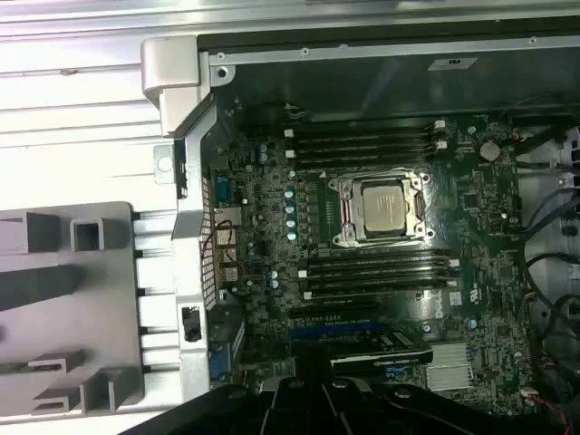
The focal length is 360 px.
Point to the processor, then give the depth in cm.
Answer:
(385, 207), 35.2 cm

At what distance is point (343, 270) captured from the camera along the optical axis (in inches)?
13.94

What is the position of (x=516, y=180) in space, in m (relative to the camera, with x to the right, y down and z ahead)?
(0.232, -0.043, 0.362)

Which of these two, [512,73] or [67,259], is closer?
[512,73]

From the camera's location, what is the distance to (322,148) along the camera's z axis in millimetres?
358

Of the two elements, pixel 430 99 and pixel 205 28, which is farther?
pixel 205 28

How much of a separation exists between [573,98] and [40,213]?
21.02 inches

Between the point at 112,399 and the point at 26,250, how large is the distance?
0.514ft

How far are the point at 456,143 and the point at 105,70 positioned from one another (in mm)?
375

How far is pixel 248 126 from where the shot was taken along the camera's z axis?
0.358 m

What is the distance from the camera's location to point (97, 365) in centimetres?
36.1

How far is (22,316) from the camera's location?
36.0 centimetres

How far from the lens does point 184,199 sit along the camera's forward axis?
0.725 ft

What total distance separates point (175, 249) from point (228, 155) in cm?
17.5

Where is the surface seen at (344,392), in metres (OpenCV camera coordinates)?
(0.018, 0.055, 0.115)

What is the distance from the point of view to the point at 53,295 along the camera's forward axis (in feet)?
1.100

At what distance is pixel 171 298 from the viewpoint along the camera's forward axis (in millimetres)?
370

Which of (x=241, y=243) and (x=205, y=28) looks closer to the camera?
(x=241, y=243)
